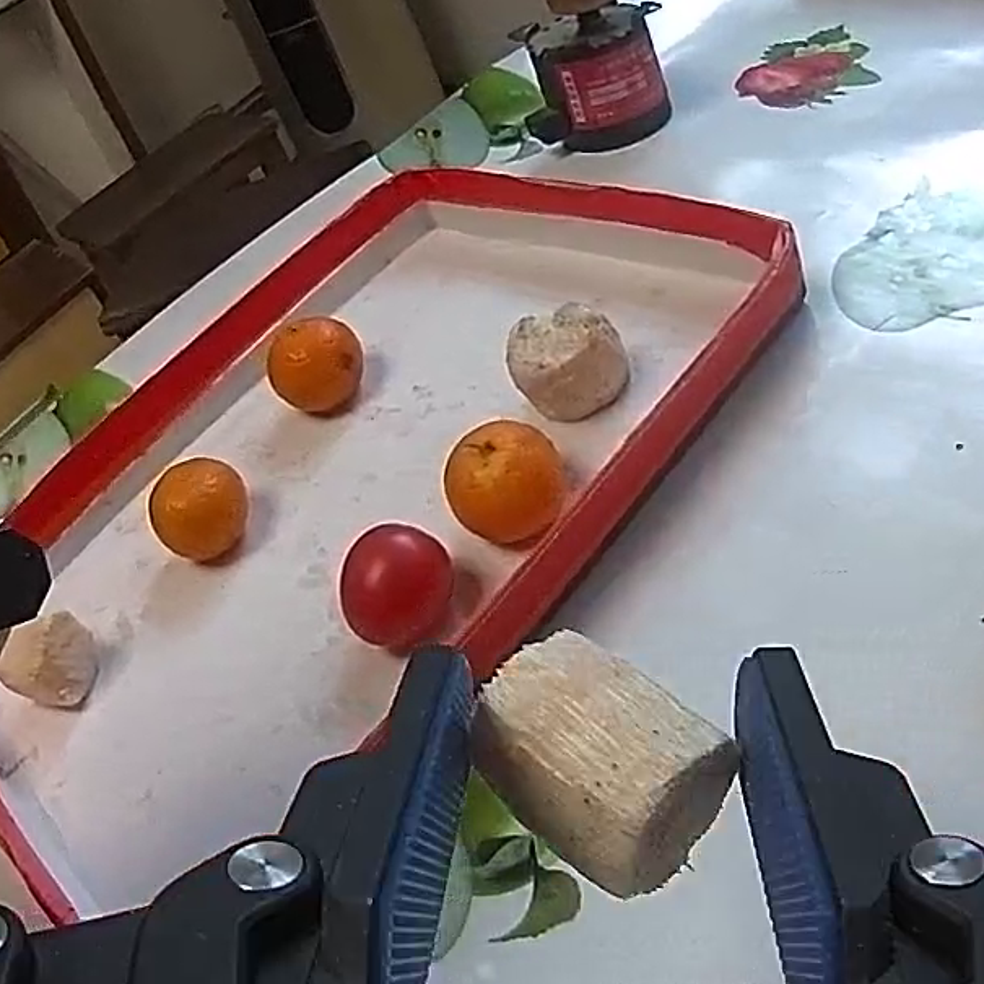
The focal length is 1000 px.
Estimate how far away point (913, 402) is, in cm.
28.7
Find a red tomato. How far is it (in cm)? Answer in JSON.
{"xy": [394, 586], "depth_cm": 26.0}
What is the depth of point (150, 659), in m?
0.296
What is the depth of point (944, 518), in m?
0.254
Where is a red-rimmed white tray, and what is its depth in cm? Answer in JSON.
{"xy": [231, 674], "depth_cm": 28.2}
